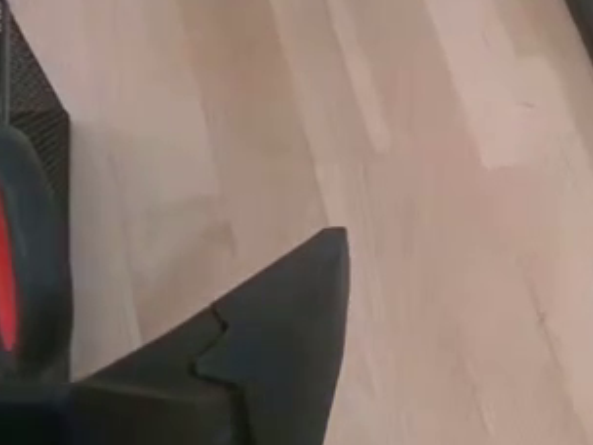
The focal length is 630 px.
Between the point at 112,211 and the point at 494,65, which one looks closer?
the point at 112,211

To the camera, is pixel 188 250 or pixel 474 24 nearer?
pixel 188 250

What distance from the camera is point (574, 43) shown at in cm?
37.9

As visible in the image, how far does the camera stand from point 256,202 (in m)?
0.324

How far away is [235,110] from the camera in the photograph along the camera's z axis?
13.38 inches

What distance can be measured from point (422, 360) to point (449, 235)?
6.7cm

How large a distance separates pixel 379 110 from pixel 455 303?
114mm

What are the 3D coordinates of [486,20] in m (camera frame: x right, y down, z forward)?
(0.118, -0.126, 0.376)

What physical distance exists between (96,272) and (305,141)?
11.7cm

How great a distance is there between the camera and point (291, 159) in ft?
1.096

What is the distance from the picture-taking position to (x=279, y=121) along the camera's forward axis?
34.0 cm

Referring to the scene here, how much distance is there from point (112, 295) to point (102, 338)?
1.9cm

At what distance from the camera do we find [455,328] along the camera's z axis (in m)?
0.313

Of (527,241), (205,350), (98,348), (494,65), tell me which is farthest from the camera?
(494,65)

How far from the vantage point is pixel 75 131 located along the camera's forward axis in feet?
1.071

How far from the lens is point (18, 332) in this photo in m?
0.154

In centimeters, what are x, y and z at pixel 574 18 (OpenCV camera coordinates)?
(18.1, -13.3, 38.3)

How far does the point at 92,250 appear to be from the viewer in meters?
0.309

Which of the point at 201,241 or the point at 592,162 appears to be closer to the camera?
the point at 201,241

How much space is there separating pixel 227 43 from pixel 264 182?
0.273ft

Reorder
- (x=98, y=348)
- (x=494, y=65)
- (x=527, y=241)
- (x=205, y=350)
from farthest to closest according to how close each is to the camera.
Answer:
(x=494, y=65), (x=527, y=241), (x=98, y=348), (x=205, y=350)

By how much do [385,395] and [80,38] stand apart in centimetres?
23.5

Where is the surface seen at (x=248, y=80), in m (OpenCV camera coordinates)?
(-0.025, -0.076, 0.346)
